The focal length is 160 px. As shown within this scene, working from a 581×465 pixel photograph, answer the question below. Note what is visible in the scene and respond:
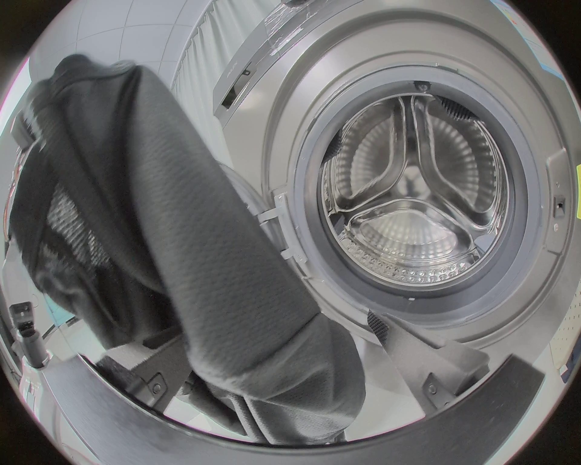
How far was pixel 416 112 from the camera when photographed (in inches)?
10.32

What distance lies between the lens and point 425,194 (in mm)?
327

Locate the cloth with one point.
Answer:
(180,242)

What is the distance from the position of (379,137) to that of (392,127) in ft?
0.147

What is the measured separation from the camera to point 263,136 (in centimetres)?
23.7

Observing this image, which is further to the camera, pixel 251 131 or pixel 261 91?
pixel 251 131

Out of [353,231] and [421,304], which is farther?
[353,231]

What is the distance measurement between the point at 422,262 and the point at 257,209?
1.492ft

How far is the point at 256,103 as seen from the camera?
21.1 cm

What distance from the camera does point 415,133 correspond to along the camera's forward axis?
0.285 meters

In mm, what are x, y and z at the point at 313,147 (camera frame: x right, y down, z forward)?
(30, -112, 192)

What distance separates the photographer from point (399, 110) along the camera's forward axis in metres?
0.291

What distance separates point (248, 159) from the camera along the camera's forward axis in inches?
11.23

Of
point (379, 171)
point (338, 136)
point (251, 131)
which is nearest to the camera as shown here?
point (338, 136)

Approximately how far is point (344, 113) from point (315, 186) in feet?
0.415

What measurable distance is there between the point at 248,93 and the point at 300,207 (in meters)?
0.224

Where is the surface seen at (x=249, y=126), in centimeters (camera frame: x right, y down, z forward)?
(-7.7, -19.1, 24.6)

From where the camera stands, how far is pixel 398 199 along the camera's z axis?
1.249ft

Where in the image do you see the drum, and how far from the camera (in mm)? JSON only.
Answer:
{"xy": [418, 193], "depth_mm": 338}
